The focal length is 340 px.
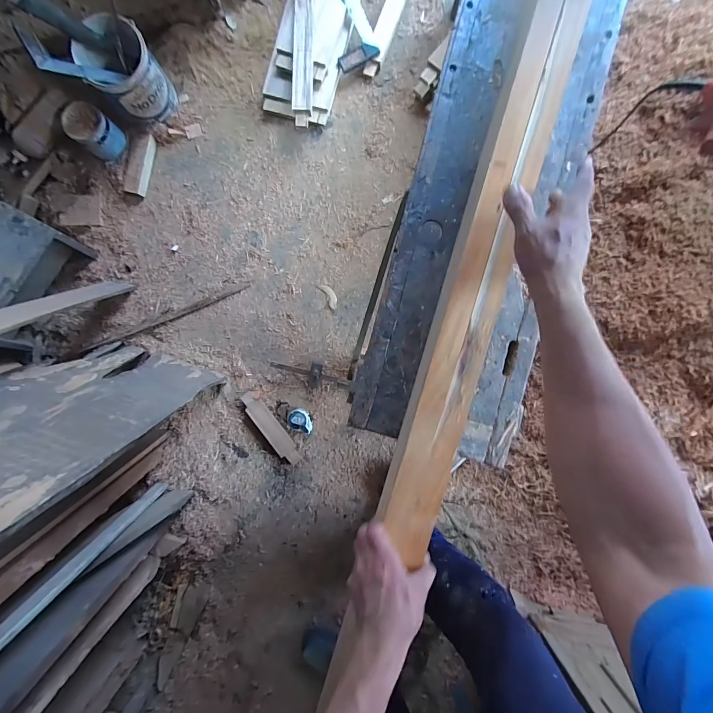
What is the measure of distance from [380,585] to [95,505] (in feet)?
2.413

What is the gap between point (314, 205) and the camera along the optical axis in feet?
3.490

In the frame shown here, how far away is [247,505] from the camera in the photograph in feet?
3.348

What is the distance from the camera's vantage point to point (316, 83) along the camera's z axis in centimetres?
101.8

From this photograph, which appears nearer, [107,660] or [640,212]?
[640,212]

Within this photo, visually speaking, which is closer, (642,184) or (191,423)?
(642,184)

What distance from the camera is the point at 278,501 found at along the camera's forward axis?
1016mm

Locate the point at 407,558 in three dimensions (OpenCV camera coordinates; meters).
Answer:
(0.065, 0.258, 0.435)

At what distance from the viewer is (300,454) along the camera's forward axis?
1.027 meters

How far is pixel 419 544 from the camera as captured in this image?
43.7 centimetres

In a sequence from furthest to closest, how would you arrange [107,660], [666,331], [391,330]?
[107,660]
[666,331]
[391,330]

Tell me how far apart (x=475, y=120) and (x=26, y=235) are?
44.98 inches

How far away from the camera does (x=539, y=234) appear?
344 mm

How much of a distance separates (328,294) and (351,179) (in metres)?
0.367

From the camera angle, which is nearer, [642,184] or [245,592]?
[642,184]

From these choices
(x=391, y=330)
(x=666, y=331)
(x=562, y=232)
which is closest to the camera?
(x=562, y=232)

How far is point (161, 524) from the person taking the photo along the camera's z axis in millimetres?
979

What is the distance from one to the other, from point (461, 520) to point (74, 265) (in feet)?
4.592

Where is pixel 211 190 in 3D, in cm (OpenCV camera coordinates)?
(-46.2, -52.8, 108.0)

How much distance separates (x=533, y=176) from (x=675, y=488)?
0.380 metres

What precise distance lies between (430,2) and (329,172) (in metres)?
0.644

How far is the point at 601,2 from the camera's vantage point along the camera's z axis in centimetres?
56.3

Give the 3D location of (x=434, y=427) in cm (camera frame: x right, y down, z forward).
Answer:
(10.1, 9.2, 44.0)
